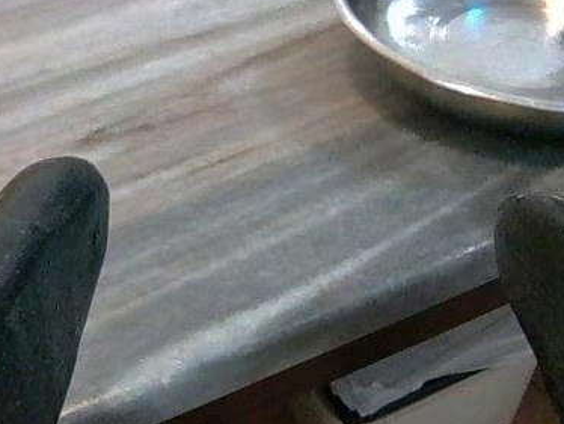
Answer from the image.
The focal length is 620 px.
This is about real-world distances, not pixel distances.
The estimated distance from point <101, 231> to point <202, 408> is 3 inches.
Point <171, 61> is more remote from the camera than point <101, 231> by 7 inches.
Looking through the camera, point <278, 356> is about 6 inches away.
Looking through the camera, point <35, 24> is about 13 inches away.
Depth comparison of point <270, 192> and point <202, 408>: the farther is point <270, 192>.
